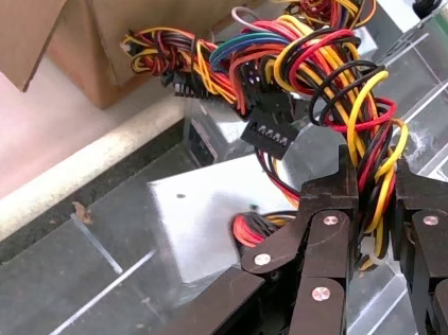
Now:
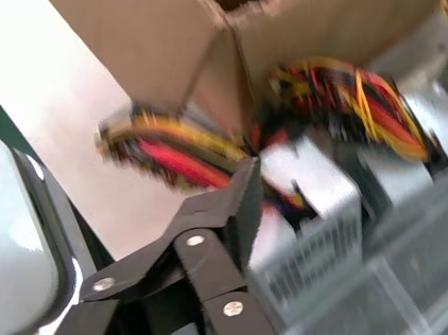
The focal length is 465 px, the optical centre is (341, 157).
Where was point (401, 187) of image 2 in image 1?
[235, 131]
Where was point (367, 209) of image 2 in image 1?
[211, 149]
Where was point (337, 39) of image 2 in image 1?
[184, 7]
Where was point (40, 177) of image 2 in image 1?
out of view
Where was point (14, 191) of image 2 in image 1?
out of view
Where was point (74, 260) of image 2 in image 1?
out of view
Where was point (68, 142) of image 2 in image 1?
out of view
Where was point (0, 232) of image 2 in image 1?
out of view
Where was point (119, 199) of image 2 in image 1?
out of view
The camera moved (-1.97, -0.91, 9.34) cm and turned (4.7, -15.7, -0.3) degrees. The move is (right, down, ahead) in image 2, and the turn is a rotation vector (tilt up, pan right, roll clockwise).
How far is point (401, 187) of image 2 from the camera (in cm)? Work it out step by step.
Same point in image 1: (235, 131)
Lens distortion: small
Without the rotation = (235, 131) rotated by (-4.7, 15.7, 0.3) degrees = (364, 169)
Disparity in x = 364 - 401 = -37 px
Pixels from centre = 364 - 341 = 23 px
Depth = (focal length * move right - pixels from centre * move ahead) / disparity = (465 * (-1.97) - 23 * 9.34) / (-37) = (-916.05 - 214.82) / (-37) = -1130.87 / (-37) = 30.6 cm
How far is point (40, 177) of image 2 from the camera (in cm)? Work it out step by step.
Same point in image 1: out of view, so can't triangulate
Depth by eye ~ 104.8 cm
